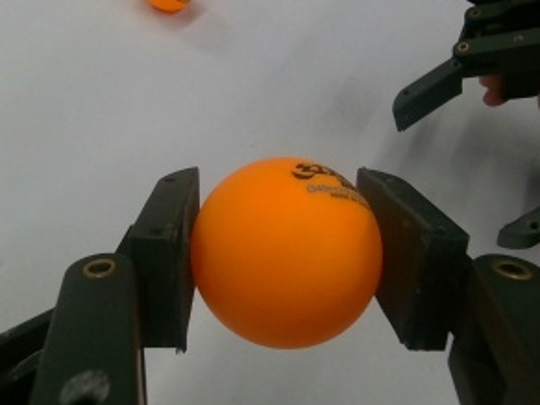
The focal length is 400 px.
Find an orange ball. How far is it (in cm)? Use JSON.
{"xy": [287, 237], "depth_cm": 7.8}
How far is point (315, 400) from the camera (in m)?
0.171
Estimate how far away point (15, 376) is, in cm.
6.3
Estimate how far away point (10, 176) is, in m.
0.190
